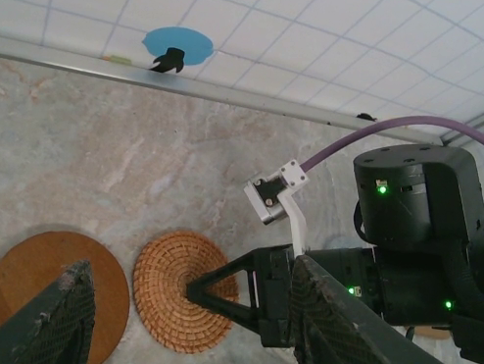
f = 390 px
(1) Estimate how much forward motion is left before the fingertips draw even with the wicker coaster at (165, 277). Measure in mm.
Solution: 181 mm
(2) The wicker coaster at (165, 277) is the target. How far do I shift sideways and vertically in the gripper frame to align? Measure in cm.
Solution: Left by 2.2 cm / down by 18.9 cm
